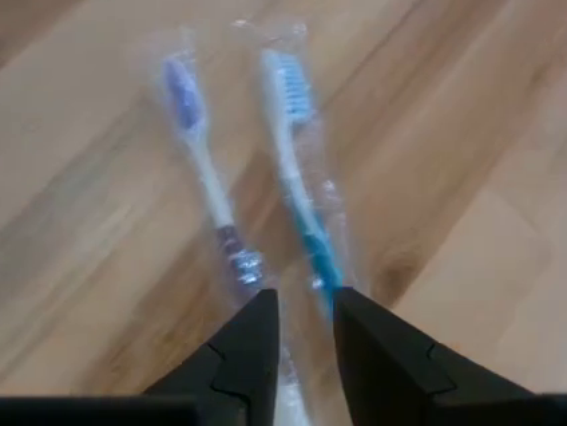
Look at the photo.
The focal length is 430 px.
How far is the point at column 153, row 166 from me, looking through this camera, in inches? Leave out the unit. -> 6.5
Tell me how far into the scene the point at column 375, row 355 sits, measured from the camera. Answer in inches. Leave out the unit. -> 3.0
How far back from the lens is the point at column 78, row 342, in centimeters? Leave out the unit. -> 14.7
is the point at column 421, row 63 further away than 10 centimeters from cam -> Yep
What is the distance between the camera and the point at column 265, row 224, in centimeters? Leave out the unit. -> 16.9
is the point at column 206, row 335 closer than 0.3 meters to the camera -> Yep
